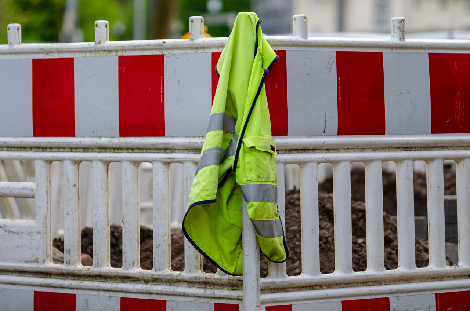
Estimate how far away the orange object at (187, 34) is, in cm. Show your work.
Endpoints: (180, 38), (212, 36)
Actual size ≈ 28.2 cm
Apparent size = √((212 − 180)² + (38 − 36)²) = 32 px
Focal length ≈ 890 px
Distance = focal length × actual size / apparent size = 890 × 28.2 / 32 = 784.3 cm
